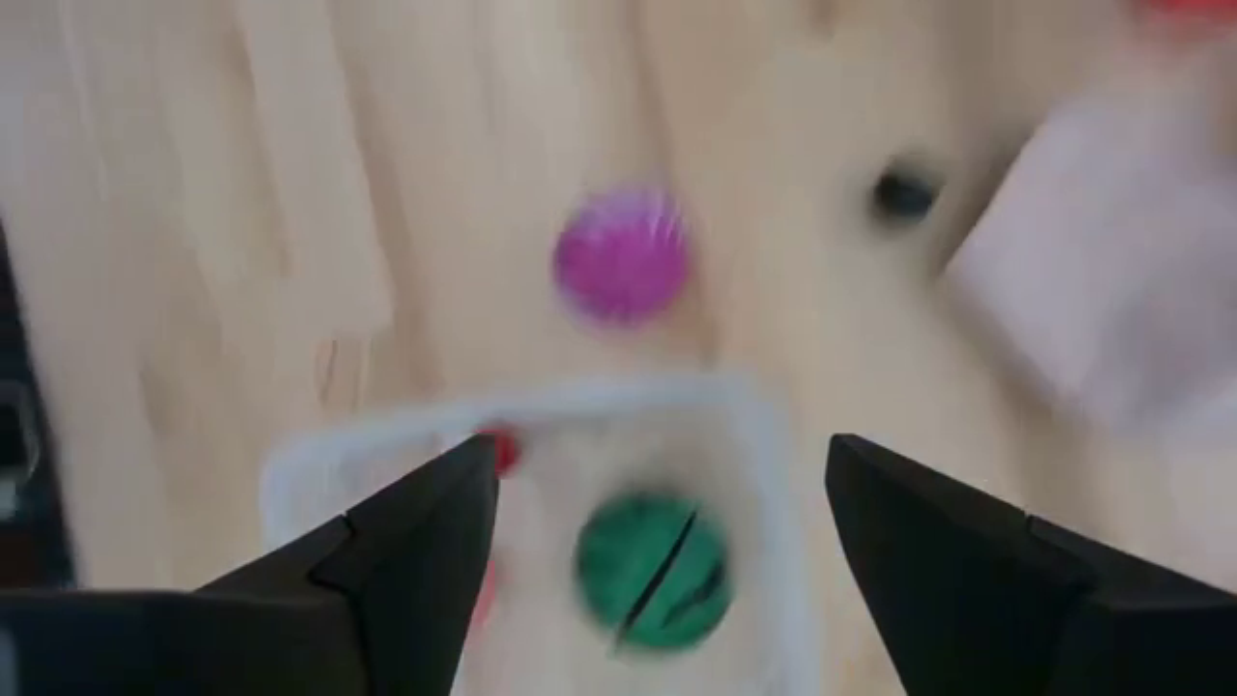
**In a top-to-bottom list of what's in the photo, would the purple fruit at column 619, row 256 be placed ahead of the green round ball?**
Yes.

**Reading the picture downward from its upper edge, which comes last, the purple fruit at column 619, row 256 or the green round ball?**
The green round ball.

